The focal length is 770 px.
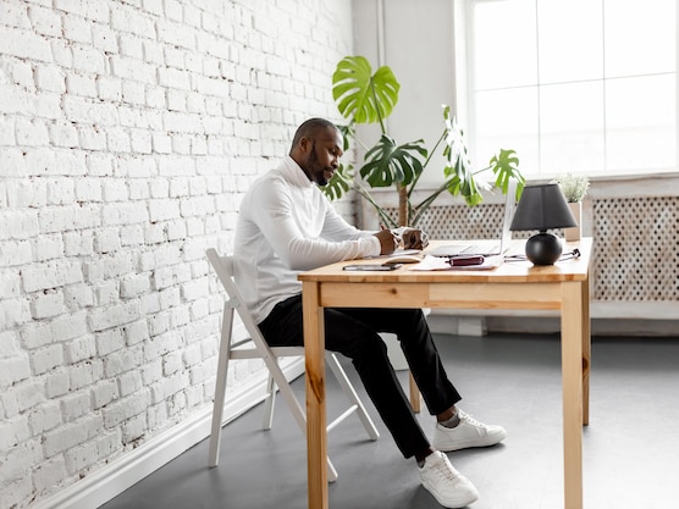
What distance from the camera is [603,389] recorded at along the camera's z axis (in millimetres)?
3527

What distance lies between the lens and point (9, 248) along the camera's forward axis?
7.11 feet

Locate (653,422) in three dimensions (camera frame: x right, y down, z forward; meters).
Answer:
(1.24, 0.66, 3.05)

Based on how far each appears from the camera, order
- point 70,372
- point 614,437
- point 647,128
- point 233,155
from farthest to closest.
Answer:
1. point 647,128
2. point 233,155
3. point 614,437
4. point 70,372

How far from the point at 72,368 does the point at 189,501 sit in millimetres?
578

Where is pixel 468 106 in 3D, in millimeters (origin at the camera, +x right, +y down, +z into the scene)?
(844, -968, 5050)

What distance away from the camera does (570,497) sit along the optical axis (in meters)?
2.06

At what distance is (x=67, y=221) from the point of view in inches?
94.2

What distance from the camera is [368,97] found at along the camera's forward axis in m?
4.08

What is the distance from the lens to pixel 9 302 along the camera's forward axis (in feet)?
7.12

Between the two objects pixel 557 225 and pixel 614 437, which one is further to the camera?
pixel 614 437

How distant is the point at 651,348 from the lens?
4.33 meters

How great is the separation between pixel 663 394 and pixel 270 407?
1739 millimetres

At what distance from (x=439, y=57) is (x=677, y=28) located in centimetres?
140

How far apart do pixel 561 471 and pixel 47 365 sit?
170 centimetres

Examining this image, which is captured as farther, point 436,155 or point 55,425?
point 436,155

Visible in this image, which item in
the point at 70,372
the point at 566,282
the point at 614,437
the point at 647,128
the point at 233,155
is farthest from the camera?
the point at 647,128

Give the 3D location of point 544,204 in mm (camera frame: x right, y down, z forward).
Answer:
(572, -140, 2157)

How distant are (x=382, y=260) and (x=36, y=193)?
3.62 ft

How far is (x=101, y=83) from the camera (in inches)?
101

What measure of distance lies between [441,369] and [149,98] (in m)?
1.45

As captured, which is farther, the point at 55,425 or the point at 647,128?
the point at 647,128

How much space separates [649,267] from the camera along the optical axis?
14.7 ft
